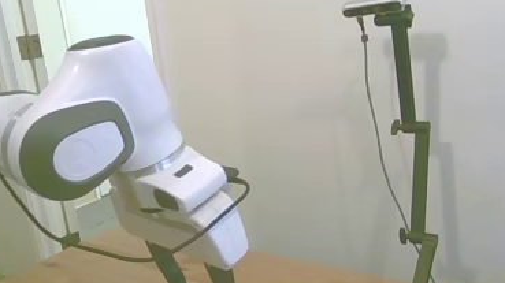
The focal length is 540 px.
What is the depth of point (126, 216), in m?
0.673
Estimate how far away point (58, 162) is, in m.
0.479
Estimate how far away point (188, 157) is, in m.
0.576
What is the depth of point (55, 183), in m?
0.485
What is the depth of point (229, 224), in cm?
55.4
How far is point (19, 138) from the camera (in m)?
0.481
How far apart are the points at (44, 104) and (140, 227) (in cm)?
22.4
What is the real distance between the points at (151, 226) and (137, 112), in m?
0.164
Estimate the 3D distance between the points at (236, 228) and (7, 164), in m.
0.235
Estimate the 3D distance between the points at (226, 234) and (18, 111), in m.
0.239
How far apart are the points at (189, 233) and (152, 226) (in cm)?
7.0
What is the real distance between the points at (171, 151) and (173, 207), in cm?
6.0
